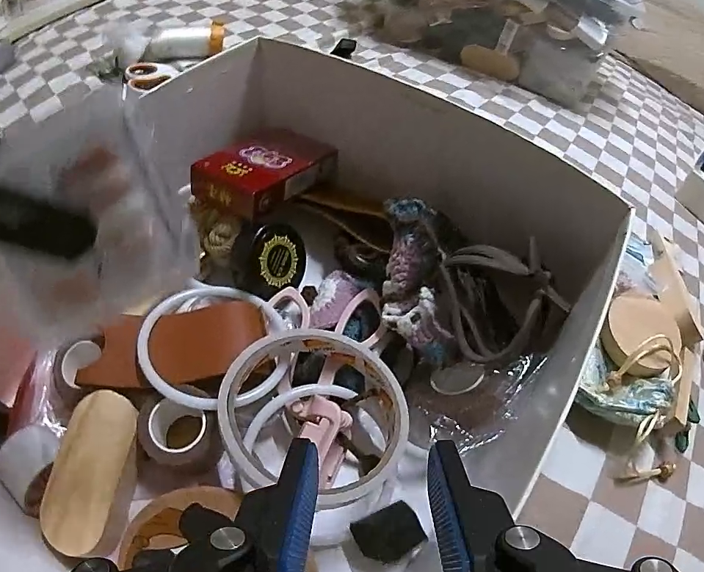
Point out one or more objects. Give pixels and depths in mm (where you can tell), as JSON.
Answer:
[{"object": "full clear bin", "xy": [509, 16]}, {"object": "checked bed", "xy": [627, 529], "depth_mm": 206}]

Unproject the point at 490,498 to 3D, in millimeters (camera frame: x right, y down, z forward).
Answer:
(30, 46, 87)

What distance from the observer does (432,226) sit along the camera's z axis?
0.242 m

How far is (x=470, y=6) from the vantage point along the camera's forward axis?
54.2 centimetres

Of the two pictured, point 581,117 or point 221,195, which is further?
point 581,117

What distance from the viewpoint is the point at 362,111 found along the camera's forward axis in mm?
274

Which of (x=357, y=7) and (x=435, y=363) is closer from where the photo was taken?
(x=435, y=363)

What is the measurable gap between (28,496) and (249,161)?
234mm

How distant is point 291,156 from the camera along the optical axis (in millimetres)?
293

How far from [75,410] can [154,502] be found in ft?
0.216

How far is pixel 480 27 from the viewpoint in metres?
0.564

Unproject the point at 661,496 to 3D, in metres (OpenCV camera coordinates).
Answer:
(0.204, 0.133, 0.223)

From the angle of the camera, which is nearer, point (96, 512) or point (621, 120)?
point (96, 512)

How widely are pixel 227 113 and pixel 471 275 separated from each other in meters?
0.202

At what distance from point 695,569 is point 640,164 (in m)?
0.508

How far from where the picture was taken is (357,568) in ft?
0.641

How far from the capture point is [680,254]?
0.405 meters

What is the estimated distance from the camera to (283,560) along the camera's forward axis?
7.1cm
